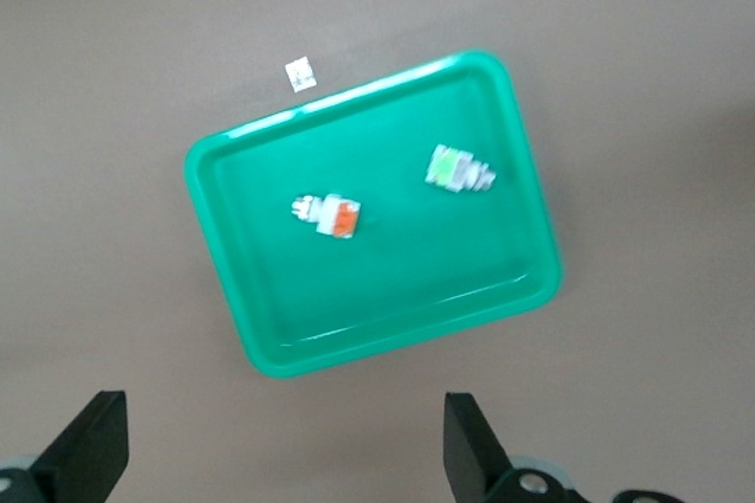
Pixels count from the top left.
Operator: Looking at this wrist-camera photo, should the end effector go up or down to be pointed right at the small white tag located at x=303, y=72?
[A] up
[B] down
Robot: A
Operator: How far is it from the fingertips to the green tray located at x=292, y=348?
[A] 24.2cm
[B] 43.1cm
[C] 76.9cm
[D] 137.0cm
Robot: B
